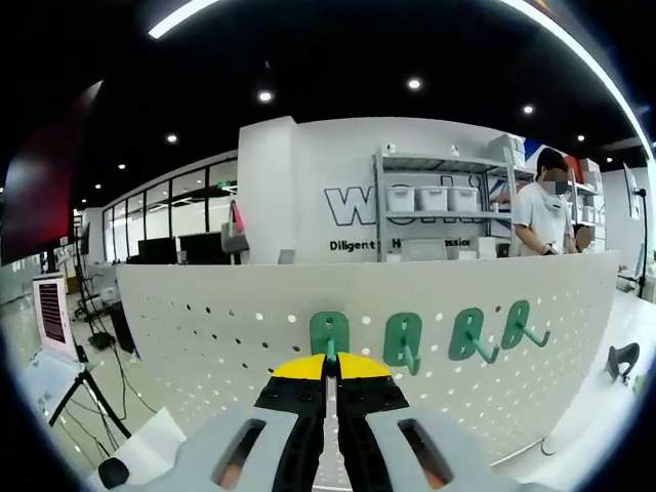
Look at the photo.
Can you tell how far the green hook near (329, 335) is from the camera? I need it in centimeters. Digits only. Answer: 14.3
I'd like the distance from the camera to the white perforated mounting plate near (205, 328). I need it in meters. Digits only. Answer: 0.162
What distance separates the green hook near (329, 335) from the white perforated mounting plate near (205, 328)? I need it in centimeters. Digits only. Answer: 11.3
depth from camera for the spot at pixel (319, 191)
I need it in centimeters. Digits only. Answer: 253.4
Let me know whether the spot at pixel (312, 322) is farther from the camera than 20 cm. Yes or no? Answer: No
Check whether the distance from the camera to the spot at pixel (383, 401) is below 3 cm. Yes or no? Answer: No
